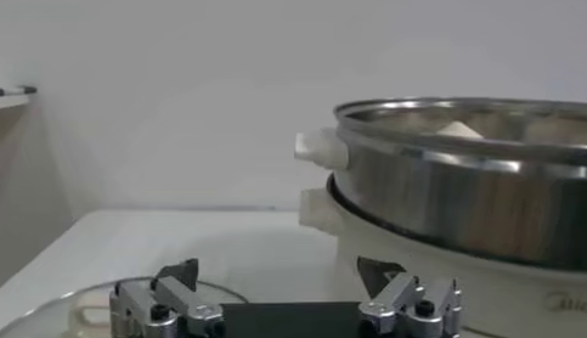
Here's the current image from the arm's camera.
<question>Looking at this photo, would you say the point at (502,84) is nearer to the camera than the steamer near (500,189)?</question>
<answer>Nope.</answer>
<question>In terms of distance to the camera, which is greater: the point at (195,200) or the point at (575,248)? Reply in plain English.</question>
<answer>The point at (195,200) is the more distant one.</answer>
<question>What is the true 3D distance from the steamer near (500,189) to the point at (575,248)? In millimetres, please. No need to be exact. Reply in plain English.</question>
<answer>It comes to 52 millimeters.</answer>
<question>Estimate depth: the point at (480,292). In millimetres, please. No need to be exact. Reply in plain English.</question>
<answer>About 264 millimeters from the camera.</answer>
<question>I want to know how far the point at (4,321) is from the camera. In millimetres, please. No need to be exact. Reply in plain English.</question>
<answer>Roughly 411 millimeters.</answer>
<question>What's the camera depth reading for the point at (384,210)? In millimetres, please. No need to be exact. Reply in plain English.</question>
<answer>Looks like 298 millimeters.</answer>
